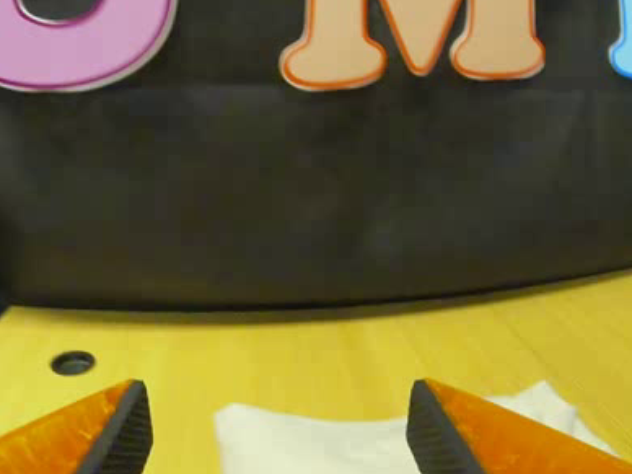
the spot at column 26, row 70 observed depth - 16 inches
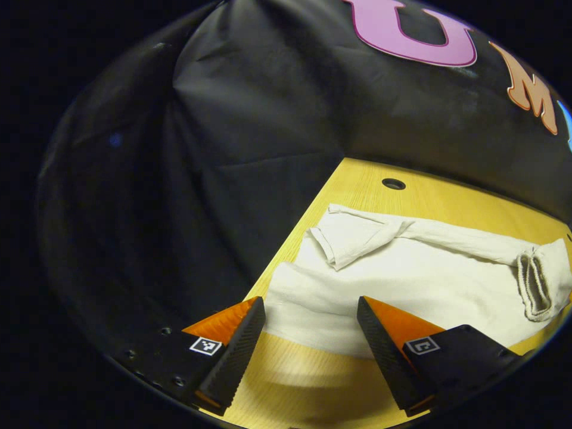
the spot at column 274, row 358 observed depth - 5 inches
